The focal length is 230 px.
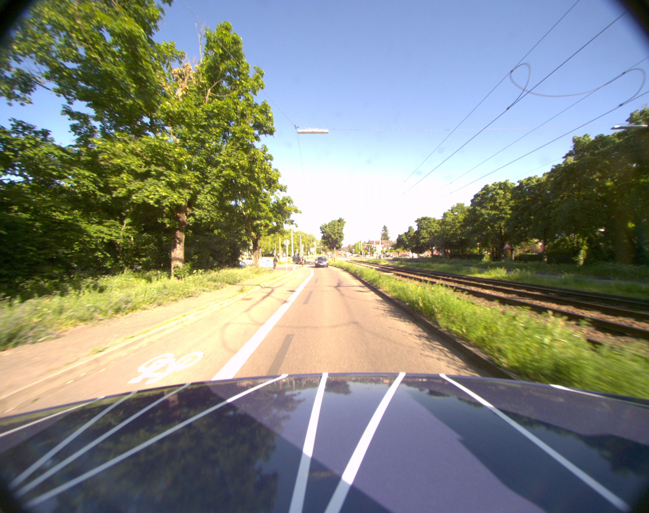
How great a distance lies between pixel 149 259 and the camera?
1469 cm

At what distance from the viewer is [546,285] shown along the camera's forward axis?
10.6 metres

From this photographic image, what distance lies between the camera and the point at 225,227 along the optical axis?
77.1ft

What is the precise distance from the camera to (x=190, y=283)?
9712mm

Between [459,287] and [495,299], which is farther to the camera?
[459,287]

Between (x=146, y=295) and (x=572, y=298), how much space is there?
1461 centimetres

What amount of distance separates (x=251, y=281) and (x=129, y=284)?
5.91m

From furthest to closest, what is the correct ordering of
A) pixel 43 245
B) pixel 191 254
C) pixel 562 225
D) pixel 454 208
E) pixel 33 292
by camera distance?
pixel 454 208, pixel 562 225, pixel 191 254, pixel 43 245, pixel 33 292

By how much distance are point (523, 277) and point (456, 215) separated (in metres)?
36.9

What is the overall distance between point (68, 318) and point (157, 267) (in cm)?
1138

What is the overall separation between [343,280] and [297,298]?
6.66 metres

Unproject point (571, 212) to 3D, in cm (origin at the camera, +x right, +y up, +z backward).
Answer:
(1919, 366, -1780)

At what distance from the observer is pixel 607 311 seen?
277 inches

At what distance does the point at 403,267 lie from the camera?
29.5 m

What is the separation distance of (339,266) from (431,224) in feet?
128

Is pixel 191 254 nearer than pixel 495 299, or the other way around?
pixel 495 299

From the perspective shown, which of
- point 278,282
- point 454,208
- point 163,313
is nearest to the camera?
point 163,313

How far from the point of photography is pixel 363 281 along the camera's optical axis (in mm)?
13789

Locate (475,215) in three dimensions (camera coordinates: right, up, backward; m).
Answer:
(22.86, 6.68, -34.75)

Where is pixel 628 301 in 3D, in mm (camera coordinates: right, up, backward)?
(9865, -1394, -7438)

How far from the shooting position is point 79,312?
5.72 metres

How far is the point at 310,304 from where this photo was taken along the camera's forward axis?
7.99 m

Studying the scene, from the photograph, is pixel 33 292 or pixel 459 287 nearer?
pixel 33 292
